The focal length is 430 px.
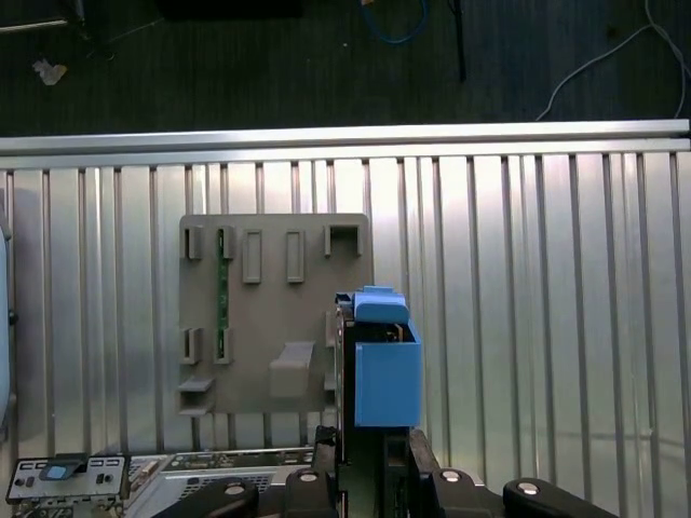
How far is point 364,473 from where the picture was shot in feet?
0.419

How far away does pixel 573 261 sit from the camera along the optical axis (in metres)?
0.484

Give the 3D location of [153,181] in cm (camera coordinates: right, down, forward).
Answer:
(-21.5, -9.3, 47.6)

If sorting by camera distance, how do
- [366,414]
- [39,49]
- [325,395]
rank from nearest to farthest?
[366,414]
[325,395]
[39,49]

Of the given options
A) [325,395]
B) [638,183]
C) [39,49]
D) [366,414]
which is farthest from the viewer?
[39,49]

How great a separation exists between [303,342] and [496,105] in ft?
3.774

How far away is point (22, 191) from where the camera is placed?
0.468 m

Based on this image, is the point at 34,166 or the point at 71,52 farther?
the point at 71,52

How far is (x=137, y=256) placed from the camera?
0.470 meters

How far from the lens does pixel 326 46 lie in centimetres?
130.7

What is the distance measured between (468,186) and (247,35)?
1114mm

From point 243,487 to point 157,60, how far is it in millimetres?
1473

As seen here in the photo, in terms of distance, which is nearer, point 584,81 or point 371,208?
point 371,208

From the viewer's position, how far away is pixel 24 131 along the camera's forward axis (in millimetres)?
1273

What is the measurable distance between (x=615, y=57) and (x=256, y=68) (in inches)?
44.48

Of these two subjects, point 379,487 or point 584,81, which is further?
point 584,81

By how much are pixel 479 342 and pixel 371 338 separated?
15.09 inches

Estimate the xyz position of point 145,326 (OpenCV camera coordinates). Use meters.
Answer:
(-0.222, 0.069, 0.469)

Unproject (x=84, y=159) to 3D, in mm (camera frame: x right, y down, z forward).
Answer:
(-290, -117, 470)

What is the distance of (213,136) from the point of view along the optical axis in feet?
1.551

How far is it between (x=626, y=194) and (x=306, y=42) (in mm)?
1110

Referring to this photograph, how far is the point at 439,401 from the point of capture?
0.477 meters

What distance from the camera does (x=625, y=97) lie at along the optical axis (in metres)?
1.333
